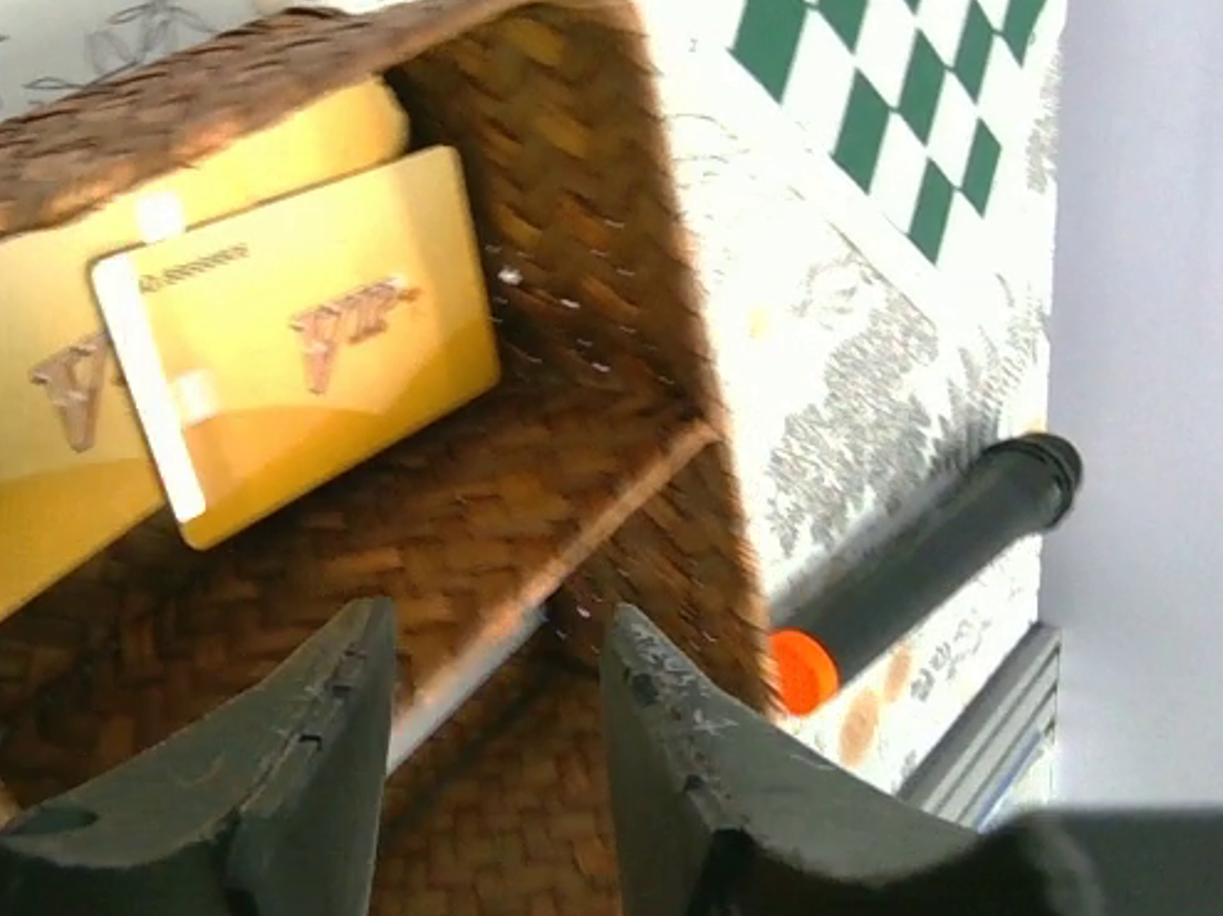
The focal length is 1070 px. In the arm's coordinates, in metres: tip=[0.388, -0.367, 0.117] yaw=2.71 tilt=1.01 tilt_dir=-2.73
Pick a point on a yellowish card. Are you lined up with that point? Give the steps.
Yellowish card: pixel (303, 335)
Where the gripper would land if lowered vertically: (219, 541)
Offset right in the picture: about 0.020 m
Offset up in the picture: about 0.038 m
Picture right, in the arm's axes = (cos(yaw), sin(yaw)) = (cos(2.71), sin(2.71)) = (-0.908, 0.418)
Picture up, in the arm's axes = (-sin(yaw), cos(yaw)) = (-0.418, -0.908)
Move = offset right * picture right + offset up * picture up = 0.020 * (-0.908, 0.418) + 0.038 * (-0.418, -0.908) = (-0.034, -0.026) m
New position = tip + move = (0.388, -0.367) + (-0.034, -0.026) = (0.354, -0.393) m
Length of the move = sqrt((-0.034)^2 + (-0.026)^2) = 0.043 m
Lined up (within 0.02 m)? 0.043 >= 0.02, so no
